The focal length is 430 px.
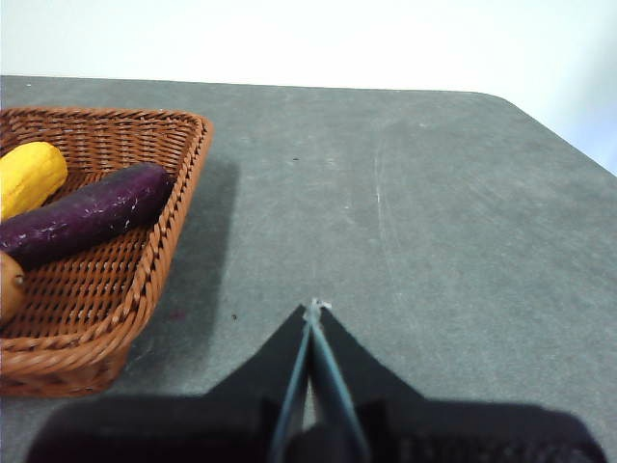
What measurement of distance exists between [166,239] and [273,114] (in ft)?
1.288

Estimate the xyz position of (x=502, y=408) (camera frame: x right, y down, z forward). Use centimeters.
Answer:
(2.5, 2.3, 5.7)

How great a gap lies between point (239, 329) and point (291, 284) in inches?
2.15

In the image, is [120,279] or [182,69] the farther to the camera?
[182,69]

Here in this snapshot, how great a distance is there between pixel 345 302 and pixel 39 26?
62.7 cm

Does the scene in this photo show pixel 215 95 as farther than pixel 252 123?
Yes

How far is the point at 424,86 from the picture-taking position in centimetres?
74.0

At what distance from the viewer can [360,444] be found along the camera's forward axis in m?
0.072

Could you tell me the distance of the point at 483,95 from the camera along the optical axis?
2.461ft

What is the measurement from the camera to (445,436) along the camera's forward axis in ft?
0.174

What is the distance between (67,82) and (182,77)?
16.3cm

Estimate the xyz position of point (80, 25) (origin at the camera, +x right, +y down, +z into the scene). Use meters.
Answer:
(-0.339, -0.295, 0.627)

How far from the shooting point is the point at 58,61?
65.1 cm

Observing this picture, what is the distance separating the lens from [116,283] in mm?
288

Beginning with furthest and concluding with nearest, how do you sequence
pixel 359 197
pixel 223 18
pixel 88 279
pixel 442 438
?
1. pixel 223 18
2. pixel 359 197
3. pixel 88 279
4. pixel 442 438

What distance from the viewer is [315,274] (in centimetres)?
32.2

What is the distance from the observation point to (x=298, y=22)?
659 millimetres

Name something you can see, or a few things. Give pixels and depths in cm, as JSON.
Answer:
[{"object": "corn", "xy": [29, 176], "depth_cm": 32.3}, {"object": "potato", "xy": [9, 285], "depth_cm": 21.8}, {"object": "basket", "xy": [145, 260], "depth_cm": 22.5}, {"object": "purple eggplant", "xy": [86, 212], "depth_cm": 29.0}]
